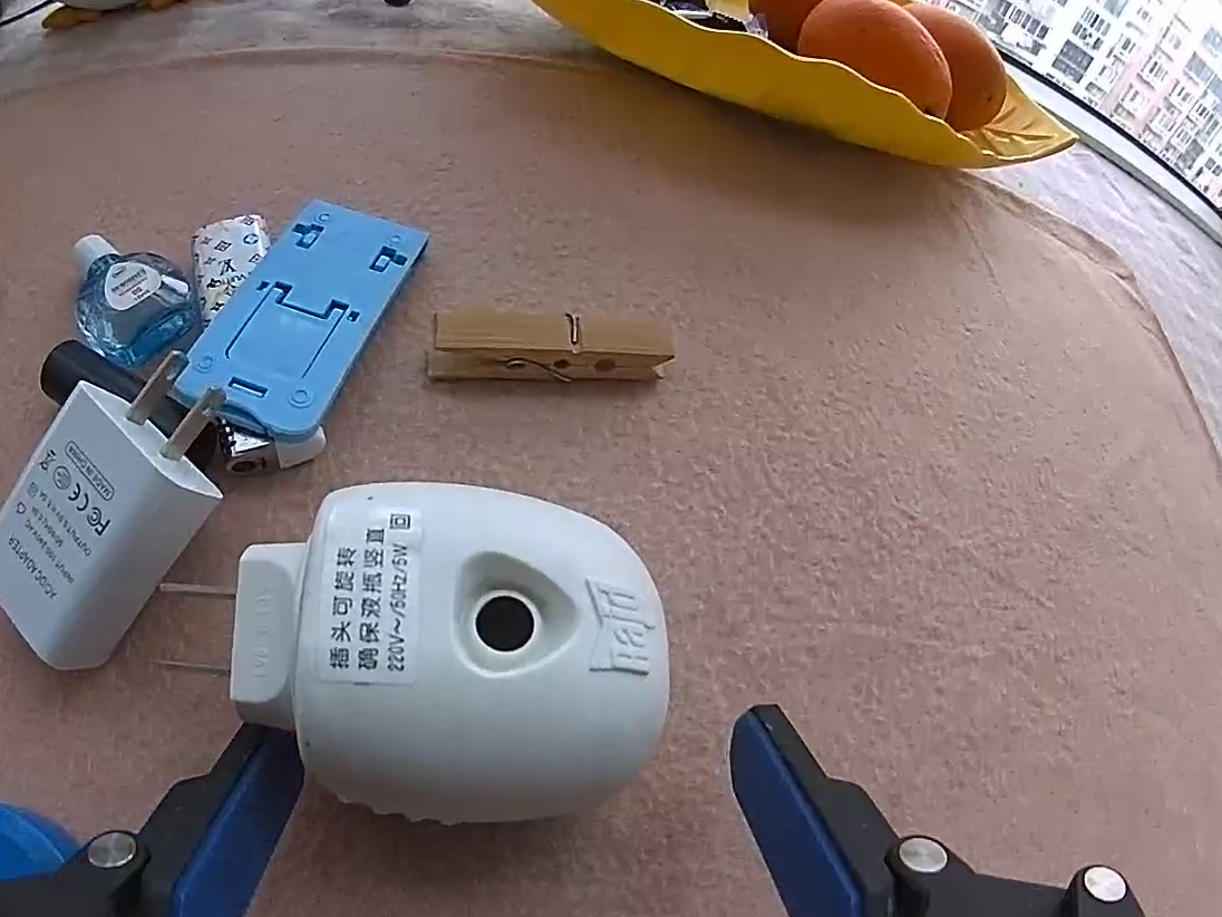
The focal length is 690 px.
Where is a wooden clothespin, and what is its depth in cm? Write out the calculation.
Pixel: (552, 348)
Edge pixels: (429, 344), (674, 345)
Size in the image = √((674 − 429)² + (345 − 344)²) = 245 px
Real size ≈ 6.0 cm
Distance from the camera = focal length × real size ÷ size in the image = 690 × 6.0 ÷ 245 = 16.9 cm
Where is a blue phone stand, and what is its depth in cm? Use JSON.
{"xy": [301, 315], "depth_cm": 15.4}
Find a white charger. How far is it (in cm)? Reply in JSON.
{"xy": [95, 527], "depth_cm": 11.0}
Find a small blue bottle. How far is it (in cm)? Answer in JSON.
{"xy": [128, 298], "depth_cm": 14.7}
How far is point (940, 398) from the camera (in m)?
0.19
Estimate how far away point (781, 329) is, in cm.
18.8
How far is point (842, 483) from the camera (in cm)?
16.8
